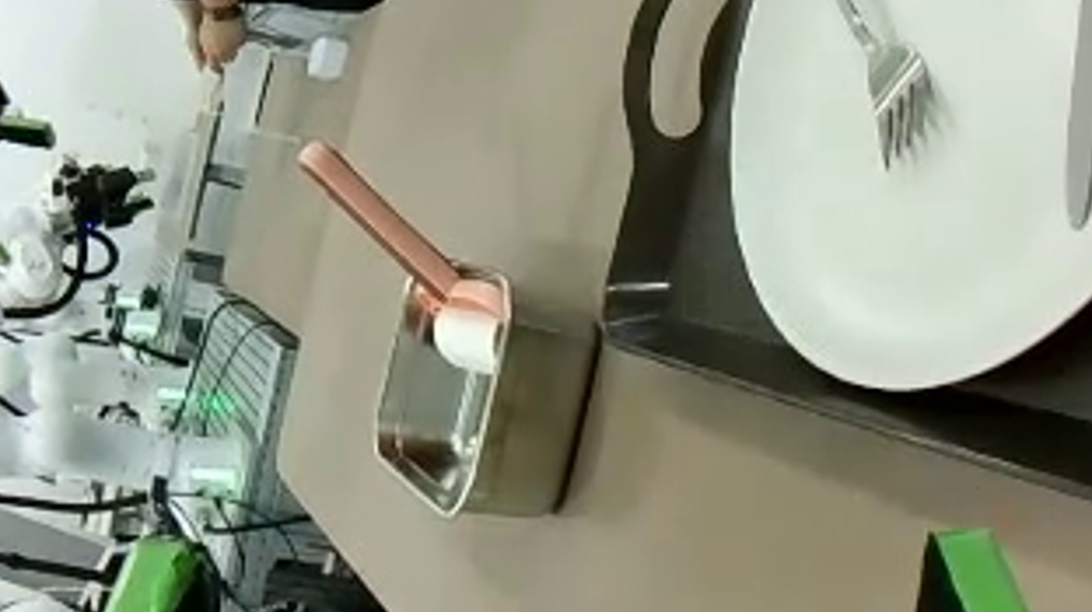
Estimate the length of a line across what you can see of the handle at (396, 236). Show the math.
True size: about 11.0 cm
Edge pixels: (305, 146), (451, 291)
Size in the image = sqrt((451 - 305)^2 + (291 - 146)^2) = 206 px
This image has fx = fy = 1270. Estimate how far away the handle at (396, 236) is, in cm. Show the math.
Distance = focal length * true size / size in the image = 1270 * 11.0 / 206 = 67.8 cm
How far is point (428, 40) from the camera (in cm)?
107.6
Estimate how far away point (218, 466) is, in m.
2.146
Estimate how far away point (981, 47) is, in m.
0.416
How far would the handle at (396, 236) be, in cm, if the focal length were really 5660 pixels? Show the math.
Distance = focal length * true size / size in the image = 5660 * 11.0 / 206 = 302.2 cm
